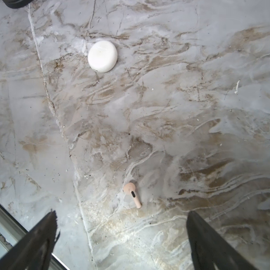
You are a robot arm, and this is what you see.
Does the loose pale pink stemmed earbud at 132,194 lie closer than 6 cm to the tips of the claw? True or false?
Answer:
false
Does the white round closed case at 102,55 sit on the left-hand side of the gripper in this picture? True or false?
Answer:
true
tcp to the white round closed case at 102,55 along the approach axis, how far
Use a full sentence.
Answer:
The fingertips would draw level with the white round closed case at 102,55 after a forward move of 8.1 in.
